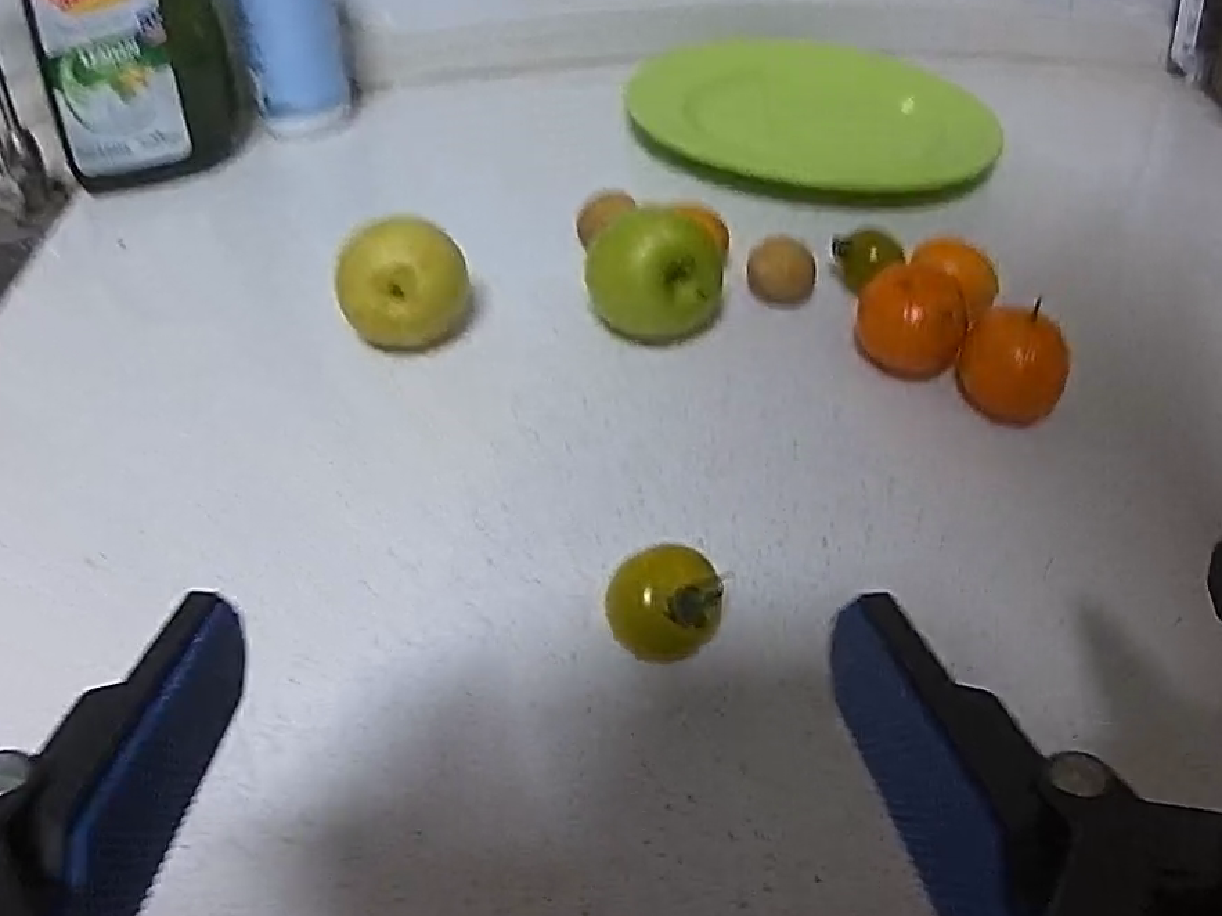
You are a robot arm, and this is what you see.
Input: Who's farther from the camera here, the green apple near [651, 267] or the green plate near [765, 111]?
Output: The green plate, I'd say.
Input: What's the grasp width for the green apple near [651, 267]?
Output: I'd put it at 5.0 centimeters.
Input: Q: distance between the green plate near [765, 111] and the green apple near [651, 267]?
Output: It comes to 24.7 centimeters.
